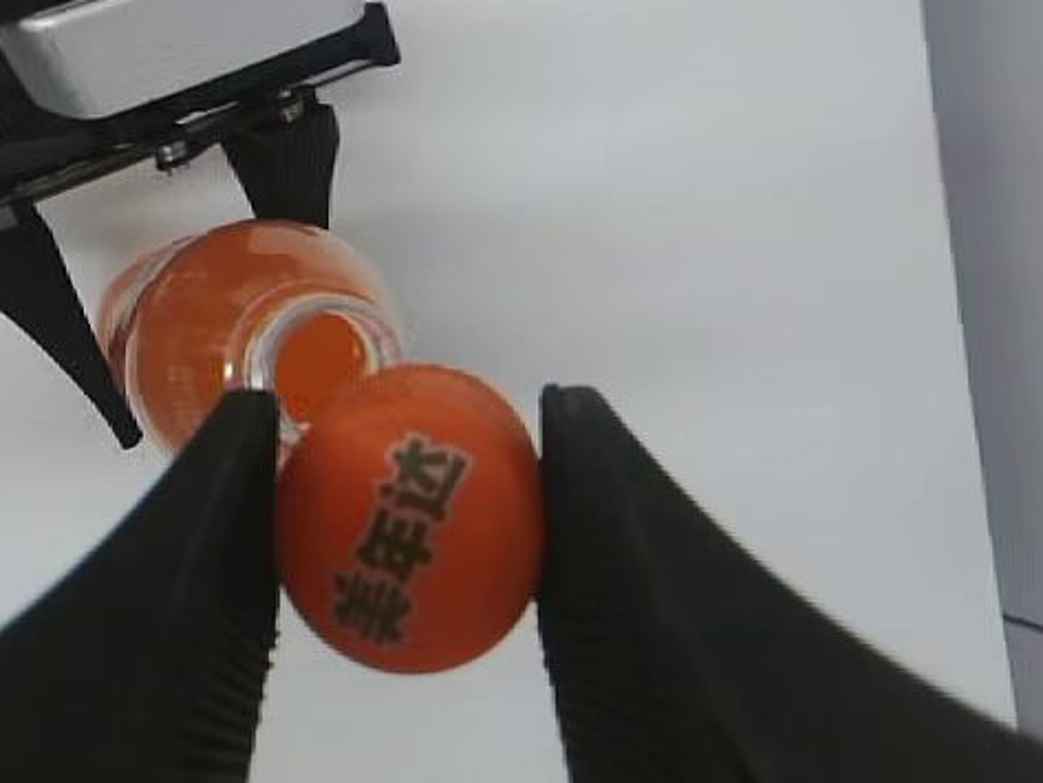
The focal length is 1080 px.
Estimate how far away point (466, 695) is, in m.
0.426
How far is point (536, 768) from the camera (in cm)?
43.3
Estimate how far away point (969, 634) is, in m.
0.500
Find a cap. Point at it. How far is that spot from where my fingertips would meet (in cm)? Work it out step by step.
Where the fingertips would meet: pixel (413, 475), depth ≈ 12.1 cm
Cap: pixel (409, 517), depth ≈ 10.9 cm
Forward = object depth - fingertip depth = 10.9 - 12.1 = -1.2 cm
Right of the fingertips ≈ 0.0 cm
Down from the fingertips ≈ 0.2 cm
Total distance = sqrt(forward^2 + right^2 + down^2) = sqrt((-1.2)^2 + 0.0^2 + 0.2^2) = 1.2 cm
